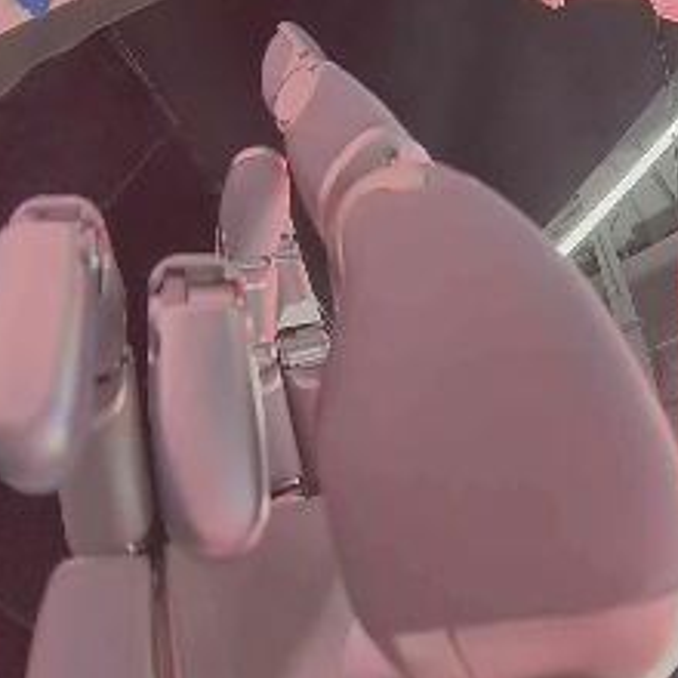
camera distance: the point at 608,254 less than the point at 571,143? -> No.
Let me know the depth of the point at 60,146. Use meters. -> 0.716
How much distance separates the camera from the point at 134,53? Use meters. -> 0.830
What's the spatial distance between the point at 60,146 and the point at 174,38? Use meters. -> 0.332
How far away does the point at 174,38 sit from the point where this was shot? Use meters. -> 0.824
